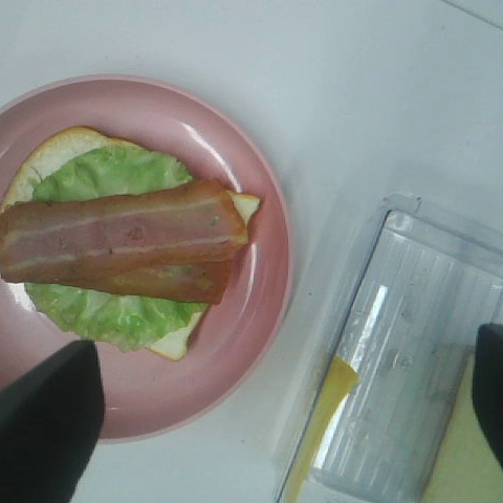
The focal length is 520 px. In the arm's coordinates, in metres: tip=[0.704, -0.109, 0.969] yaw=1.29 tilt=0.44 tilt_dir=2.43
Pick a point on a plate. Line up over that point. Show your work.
Plate: at (268, 272)
Going straight down, the gripper lands at: (211, 297)
Offset right in the picture ≈ 0.038 m
Offset up in the picture ≈ 0.013 m
Picture right, in the arm's axes = (cos(yaw), sin(yaw)) = (cos(1.29), sin(1.29)) = (0.277, 0.961)
Picture up, in the arm's axes = (-sin(yaw), cos(yaw)) = (-0.961, 0.277)
Move = offset right × picture right + offset up × picture up = 0.038 × (0.277, 0.961) + 0.013 × (-0.961, 0.277) = (-0.002, 0.040) m
New position = tip + move = (0.704, -0.109) + (-0.002, 0.040) = (0.702, -0.069) m
Distance to move = √((-0.002)² + 0.040²) = 0.040 m
Lined up to begin with (within 0.02 m)? 0.040 ≥ 0.02, so no
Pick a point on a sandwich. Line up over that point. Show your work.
Sandwich: at (117, 240)
Going straight down, the gripper lands at: (211, 297)
Offset right in the picture ≈ -0.051 m
Offset up in the picture ≈ 0.033 m
Picture right, in the arm's axes = (cos(yaw), sin(yaw)) = (cos(1.29), sin(1.29)) = (0.277, 0.961)
Picture up, in the arm's axes = (-sin(yaw), cos(yaw)) = (-0.961, 0.277)
Move = offset right × picture right + offset up × picture up = -0.051 × (0.277, 0.961) + 0.033 × (-0.961, 0.277) = (-0.046, -0.040) m
New position = tip + move = (0.704, -0.109) + (-0.046, -0.040) = (0.658, -0.149) m
Distance to move = √((-0.046)² + (-0.040)²) = 0.061 m
Lined up to begin with (within 0.02 m)? 0.061 ≥ 0.02, so no
